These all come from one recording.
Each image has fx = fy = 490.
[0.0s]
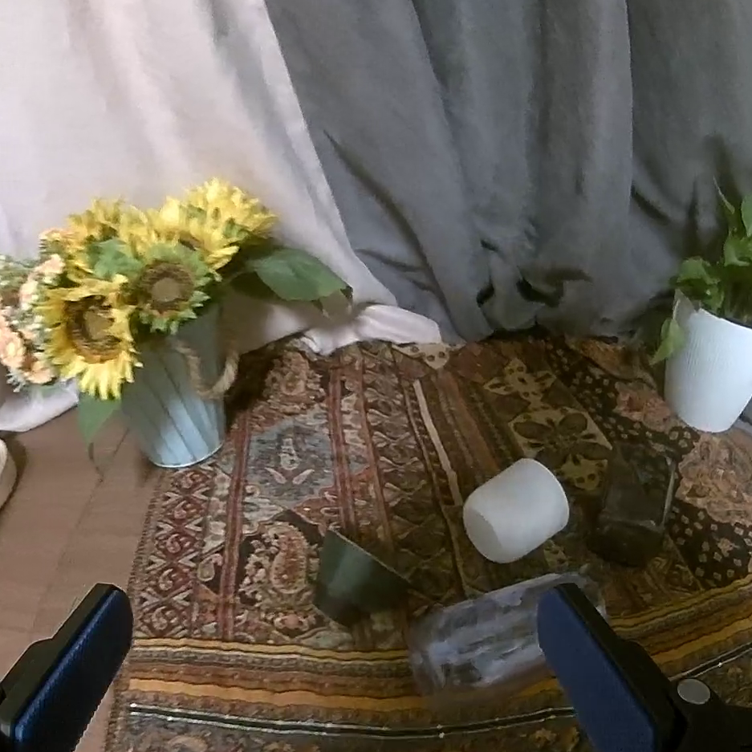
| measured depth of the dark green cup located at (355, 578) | 32 centimetres |
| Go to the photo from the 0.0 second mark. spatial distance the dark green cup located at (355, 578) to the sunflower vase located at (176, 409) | 25 centimetres |
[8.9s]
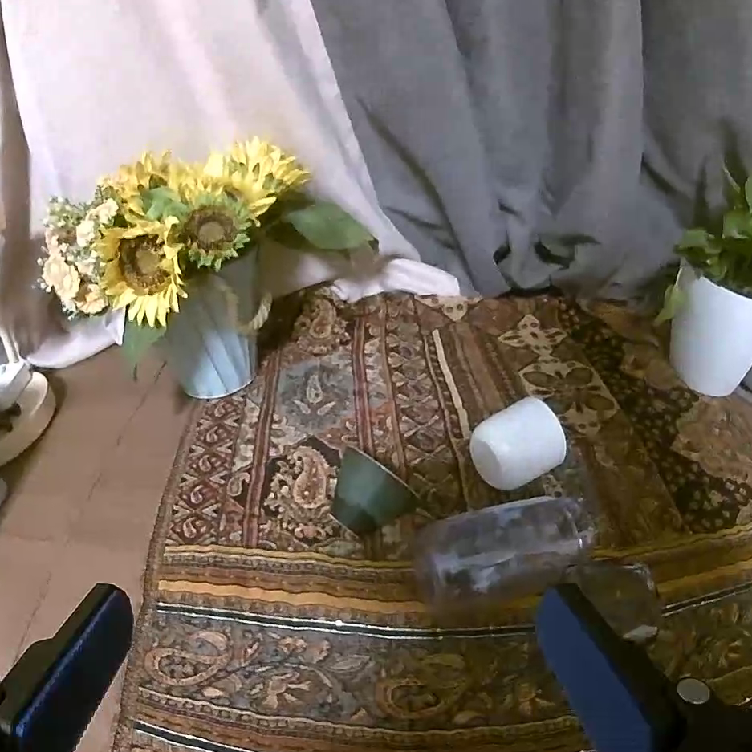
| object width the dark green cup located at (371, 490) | 6 centimetres |
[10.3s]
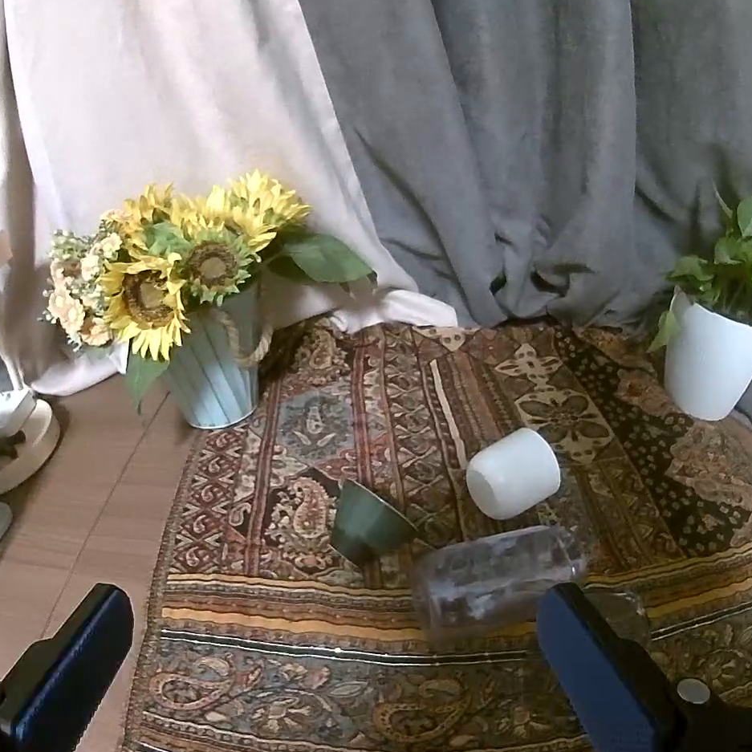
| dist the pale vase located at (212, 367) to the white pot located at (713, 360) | 56 centimetres |
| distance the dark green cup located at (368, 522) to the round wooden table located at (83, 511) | 32 centimetres |
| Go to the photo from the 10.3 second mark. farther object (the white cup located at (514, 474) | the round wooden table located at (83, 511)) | the round wooden table |
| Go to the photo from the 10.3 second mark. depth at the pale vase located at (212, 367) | 50 centimetres |
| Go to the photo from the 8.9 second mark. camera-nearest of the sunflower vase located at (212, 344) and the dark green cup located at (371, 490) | the dark green cup |
